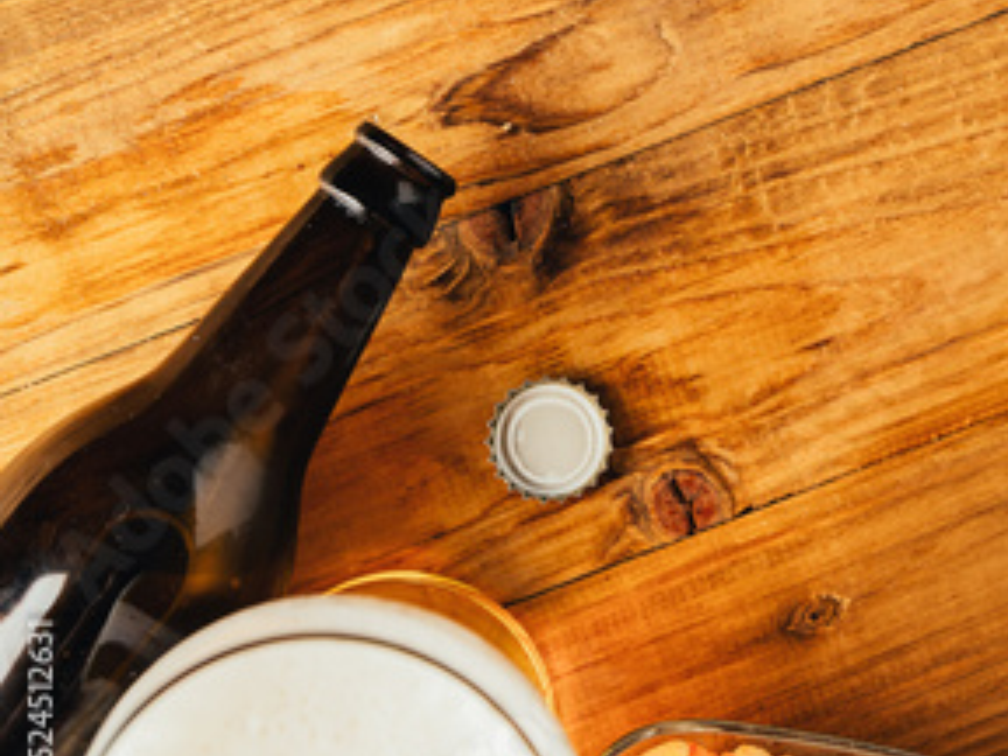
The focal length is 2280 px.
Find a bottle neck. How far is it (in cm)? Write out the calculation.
Location: (309, 299)
Opposite edges: (204, 439), (414, 159)
Size in pixels = sqrt((414 - 204)^2 + (439 - 159)^2) = 350 px
Physical size ≈ 8.7 cm
Depth = focal length * physical size / size in pixels = 2280 * 8.7 / 350 = 56.7 cm
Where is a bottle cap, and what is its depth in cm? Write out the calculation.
Location: (551, 439)
Opposite edges: (537, 383), (565, 498)
Size in pixels = sqrt((565 - 537)^2 + (498 - 383)^2) = 118 px
Physical size ≈ 3.2 cm
Depth = focal length * physical size / size in pixels = 2280 * 3.2 / 118 = 61.8 cm
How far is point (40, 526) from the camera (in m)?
0.561
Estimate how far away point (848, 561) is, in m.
0.623
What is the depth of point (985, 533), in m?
0.624
